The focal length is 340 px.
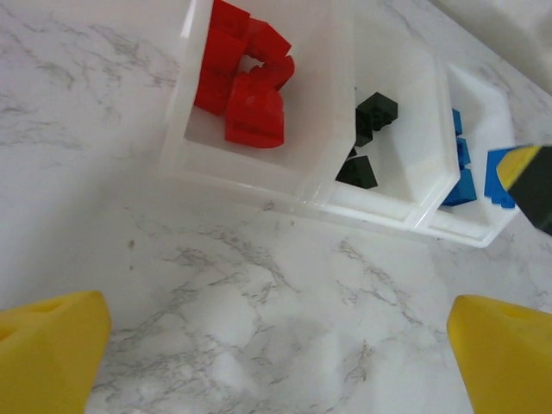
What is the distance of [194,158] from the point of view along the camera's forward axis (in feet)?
0.766

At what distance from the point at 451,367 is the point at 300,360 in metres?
0.184

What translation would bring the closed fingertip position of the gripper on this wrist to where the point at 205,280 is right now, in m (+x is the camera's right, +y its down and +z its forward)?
(-0.053, 0.027, 0.161)

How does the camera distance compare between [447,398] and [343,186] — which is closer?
[343,186]

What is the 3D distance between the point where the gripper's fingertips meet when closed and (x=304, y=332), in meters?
0.204

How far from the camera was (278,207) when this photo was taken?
303 millimetres

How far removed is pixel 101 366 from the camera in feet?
0.694

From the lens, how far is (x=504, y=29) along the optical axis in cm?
57.6

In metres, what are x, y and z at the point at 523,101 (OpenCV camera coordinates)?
(0.445, -0.186, 0.597)

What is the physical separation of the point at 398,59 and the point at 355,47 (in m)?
0.049

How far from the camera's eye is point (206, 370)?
0.786 ft

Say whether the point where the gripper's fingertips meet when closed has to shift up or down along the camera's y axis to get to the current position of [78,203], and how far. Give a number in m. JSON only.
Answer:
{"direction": "up", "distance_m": 0.031}

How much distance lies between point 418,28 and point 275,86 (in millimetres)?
332

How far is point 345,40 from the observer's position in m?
0.283

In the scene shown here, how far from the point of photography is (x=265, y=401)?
0.828ft

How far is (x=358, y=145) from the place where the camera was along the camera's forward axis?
353 mm

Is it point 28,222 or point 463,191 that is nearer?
point 28,222

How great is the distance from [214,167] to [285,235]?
94 mm

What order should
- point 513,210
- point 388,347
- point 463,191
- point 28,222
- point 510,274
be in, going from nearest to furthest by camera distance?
point 28,222 → point 388,347 → point 513,210 → point 463,191 → point 510,274

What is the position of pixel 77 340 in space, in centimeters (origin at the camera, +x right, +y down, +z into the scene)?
(-4.9, 3.3, 8.2)

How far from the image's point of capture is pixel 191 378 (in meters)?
0.234

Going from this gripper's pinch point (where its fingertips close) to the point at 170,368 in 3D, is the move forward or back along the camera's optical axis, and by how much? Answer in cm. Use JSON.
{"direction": "forward", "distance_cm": 13.4}

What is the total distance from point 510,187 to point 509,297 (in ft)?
0.886

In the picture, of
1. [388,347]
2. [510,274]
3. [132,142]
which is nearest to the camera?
[132,142]

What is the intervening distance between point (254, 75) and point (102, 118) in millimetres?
122

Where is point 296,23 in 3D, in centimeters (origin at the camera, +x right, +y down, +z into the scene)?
(1.9, -16.3, 30.0)

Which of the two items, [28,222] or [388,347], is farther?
[388,347]
